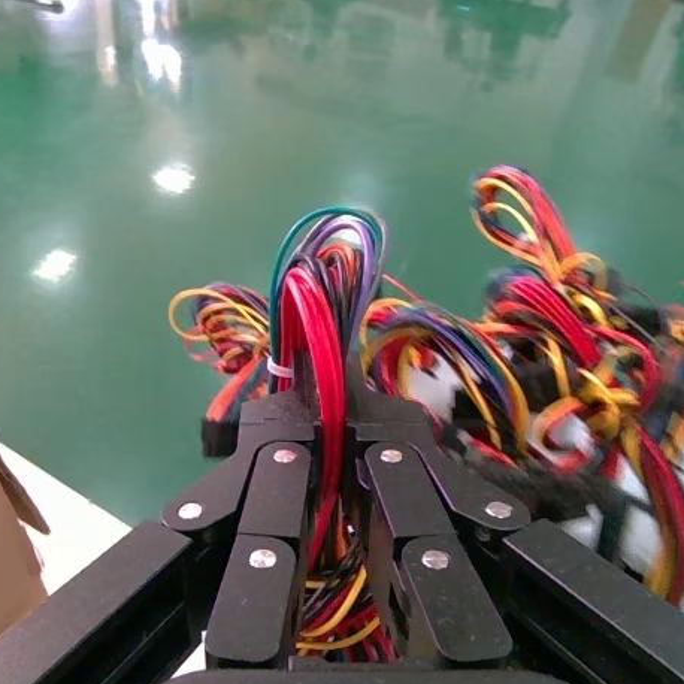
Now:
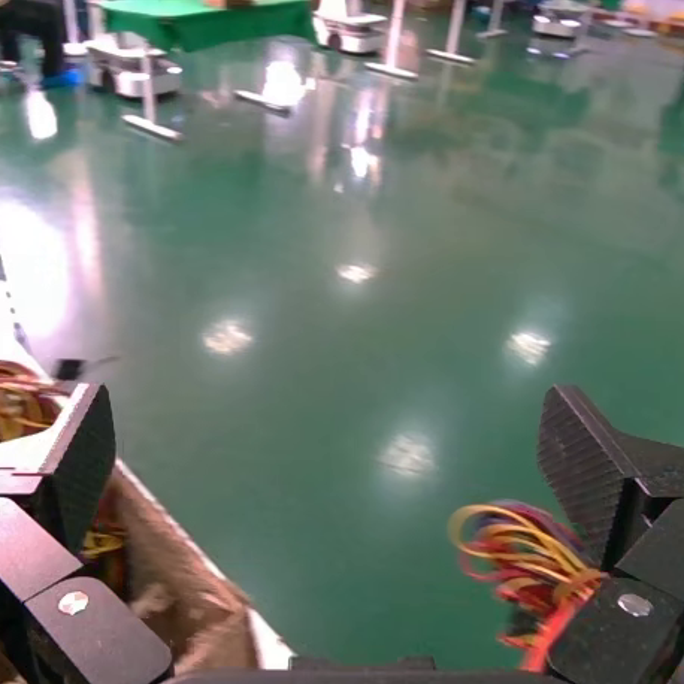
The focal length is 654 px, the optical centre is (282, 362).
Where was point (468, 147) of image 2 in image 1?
[262, 30]
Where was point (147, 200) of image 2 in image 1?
out of view
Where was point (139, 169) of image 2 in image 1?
out of view
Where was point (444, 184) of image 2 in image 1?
[242, 70]
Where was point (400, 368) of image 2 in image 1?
[220, 258]
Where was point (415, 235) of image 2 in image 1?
[219, 125]
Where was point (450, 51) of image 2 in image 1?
out of view
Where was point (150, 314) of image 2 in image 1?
out of view
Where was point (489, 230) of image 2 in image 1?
[291, 112]
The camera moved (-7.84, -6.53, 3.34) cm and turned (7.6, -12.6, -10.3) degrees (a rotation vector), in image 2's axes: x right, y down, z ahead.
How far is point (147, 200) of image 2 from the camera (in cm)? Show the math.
Same point in image 1: out of view, so can't triangulate
Depth ≈ 309.8 cm
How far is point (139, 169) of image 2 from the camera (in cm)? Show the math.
Same point in image 1: out of view, so can't triangulate
Depth ≈ 341.3 cm
